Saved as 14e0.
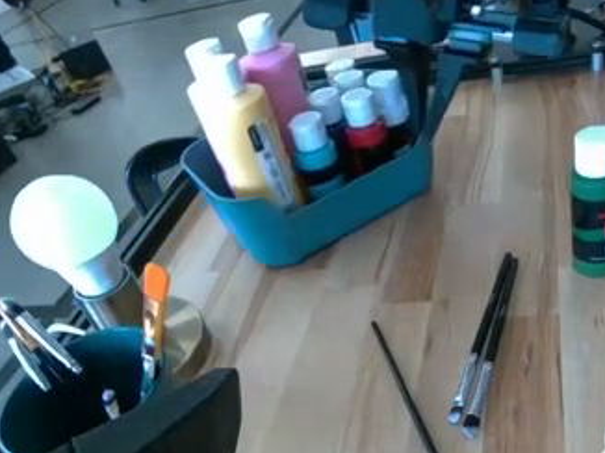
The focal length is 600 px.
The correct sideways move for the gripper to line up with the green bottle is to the right.
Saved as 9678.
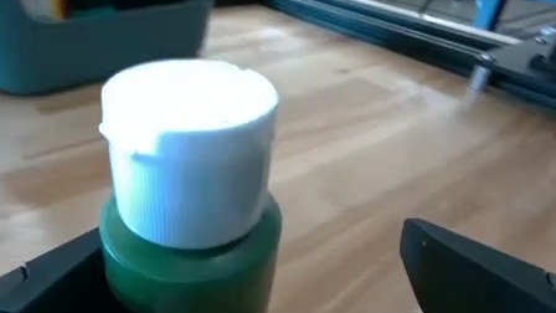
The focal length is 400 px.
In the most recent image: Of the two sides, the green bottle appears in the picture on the left.
